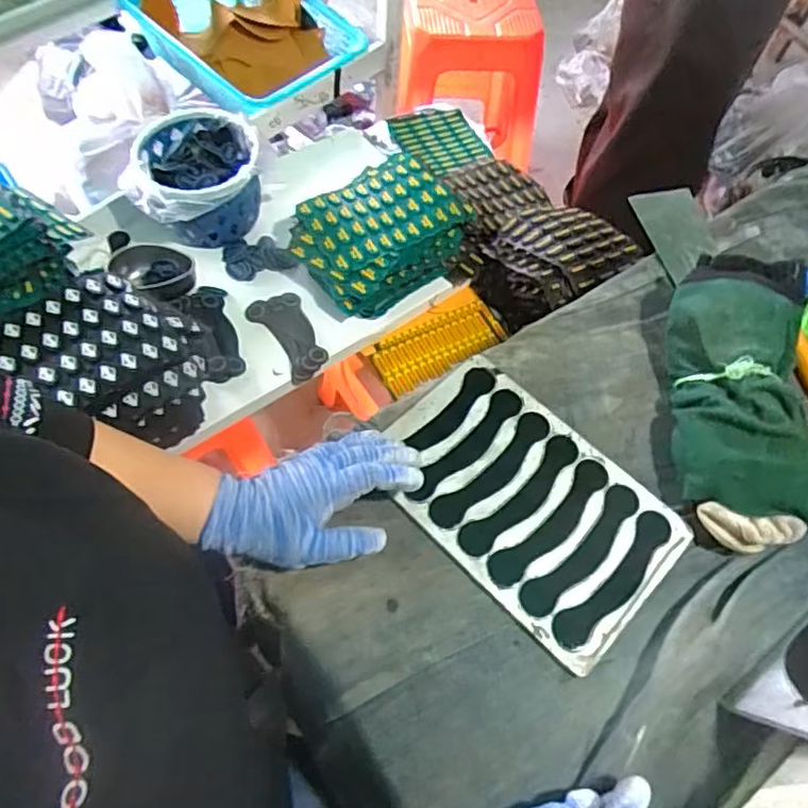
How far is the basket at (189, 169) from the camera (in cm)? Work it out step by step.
Opposite edges: (119, 179), (261, 180)
Real span ≈ 20.4 cm
Span in the image = √((261 - 119)² + (180 - 179)²) = 142 px
Focal length ≈ 620 px
Distance from the camera = focal length × real span / span in the image = 620 × 20.4 / 142 = 89.1 cm
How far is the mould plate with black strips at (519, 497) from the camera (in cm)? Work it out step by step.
Opposite edges: (418, 400), (639, 611)
Real span ≈ 26.3 cm
Span in the image = √((639 - 418)² + (611 - 400)²) = 306 px
Distance from the camera = focal length × real span / span in the image = 620 × 26.3 / 306 = 53.3 cm
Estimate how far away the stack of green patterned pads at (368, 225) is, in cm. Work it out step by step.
Opposite edges: (312, 279), (451, 190)
Real span ≈ 23.6 cm
Span in the image = √((451 - 312)² + (279 - 190)²) = 165 px
Distance from the camera = focal length × real span / span in the image = 620 × 23.6 / 165 = 88.7 cm
